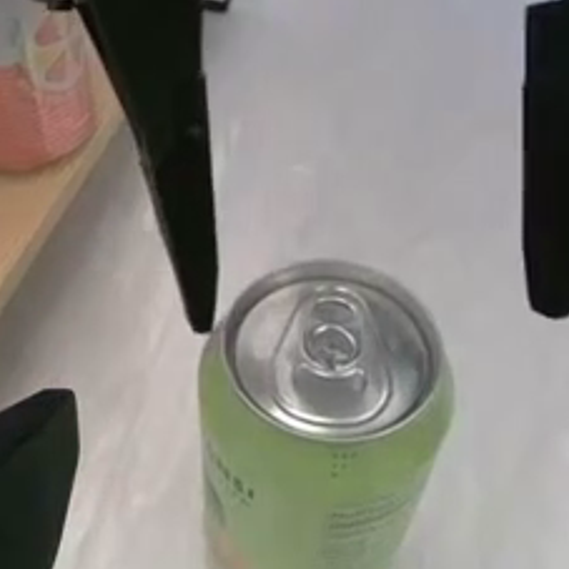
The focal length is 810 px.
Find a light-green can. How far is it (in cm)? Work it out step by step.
Position in the image: (324, 454)
Edge pixels: (201, 446), (439, 446)
Span in the image = 439 - 201 = 238 px
Real span ≈ 5.6 cm
Depth = focal length * real span / span in the image = 810 * 5.6 / 238 = 19.1 cm
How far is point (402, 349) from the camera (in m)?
0.192
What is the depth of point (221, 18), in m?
0.506
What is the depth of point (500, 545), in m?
0.288
